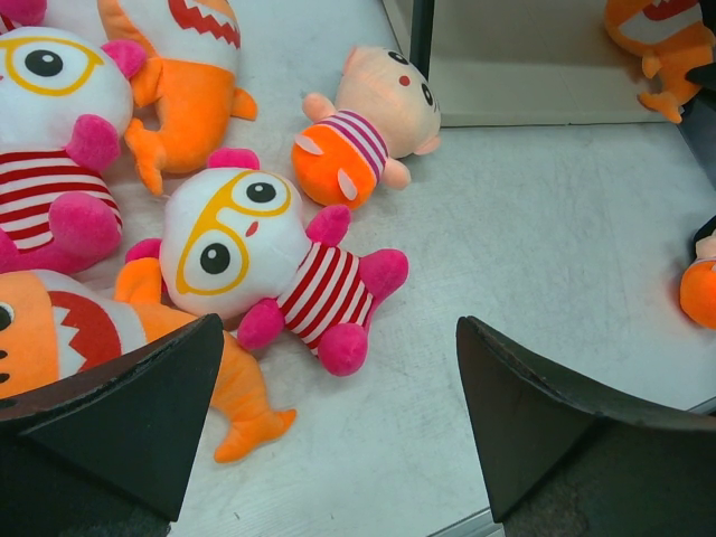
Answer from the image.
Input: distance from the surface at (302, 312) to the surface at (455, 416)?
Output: 18.0 cm.
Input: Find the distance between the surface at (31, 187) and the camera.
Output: 28.8 cm.
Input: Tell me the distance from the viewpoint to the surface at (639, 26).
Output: 62.0 cm.
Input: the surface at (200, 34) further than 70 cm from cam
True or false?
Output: False.
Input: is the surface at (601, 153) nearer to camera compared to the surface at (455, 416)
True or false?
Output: False.
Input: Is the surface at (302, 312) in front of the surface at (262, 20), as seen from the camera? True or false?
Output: True.
